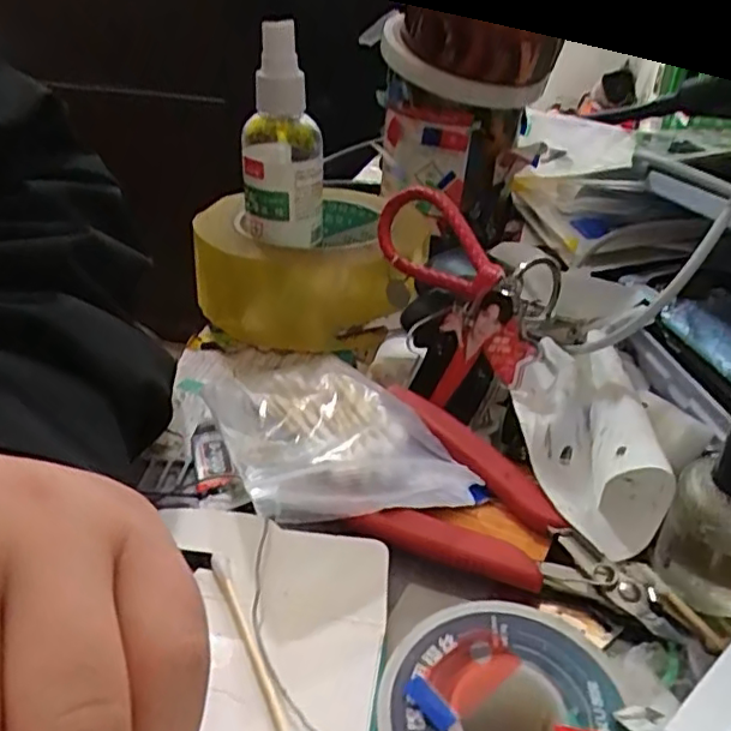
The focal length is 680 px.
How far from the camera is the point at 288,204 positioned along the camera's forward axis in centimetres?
32.7

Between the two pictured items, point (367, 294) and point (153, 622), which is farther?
point (367, 294)

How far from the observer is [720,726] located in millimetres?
154

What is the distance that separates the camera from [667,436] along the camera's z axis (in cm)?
23.3

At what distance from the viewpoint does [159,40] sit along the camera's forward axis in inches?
12.34

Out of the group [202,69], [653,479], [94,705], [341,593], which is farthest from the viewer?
[202,69]

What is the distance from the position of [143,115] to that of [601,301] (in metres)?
0.240

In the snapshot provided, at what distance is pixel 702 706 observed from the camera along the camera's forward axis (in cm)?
15.9

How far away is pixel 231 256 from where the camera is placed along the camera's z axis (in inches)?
13.09

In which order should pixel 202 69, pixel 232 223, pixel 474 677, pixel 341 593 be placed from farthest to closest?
pixel 232 223, pixel 202 69, pixel 341 593, pixel 474 677

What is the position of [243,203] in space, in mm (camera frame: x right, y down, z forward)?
(-62, -82, 345)

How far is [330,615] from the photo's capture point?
19.2 centimetres

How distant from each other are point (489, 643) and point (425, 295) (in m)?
0.185

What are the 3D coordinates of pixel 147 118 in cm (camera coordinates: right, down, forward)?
(-10.7, -12.1, 33.3)

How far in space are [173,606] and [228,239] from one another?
242mm

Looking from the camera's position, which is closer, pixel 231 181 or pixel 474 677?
pixel 474 677

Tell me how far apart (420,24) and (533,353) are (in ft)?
0.805

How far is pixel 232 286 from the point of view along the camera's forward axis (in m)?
0.339

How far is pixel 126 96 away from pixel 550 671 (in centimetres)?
31.0

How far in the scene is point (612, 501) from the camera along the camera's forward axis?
0.232 metres

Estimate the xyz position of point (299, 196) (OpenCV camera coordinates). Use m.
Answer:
(-0.032, -0.082, 0.329)

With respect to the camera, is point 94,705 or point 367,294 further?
point 367,294

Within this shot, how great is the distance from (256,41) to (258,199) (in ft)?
0.237
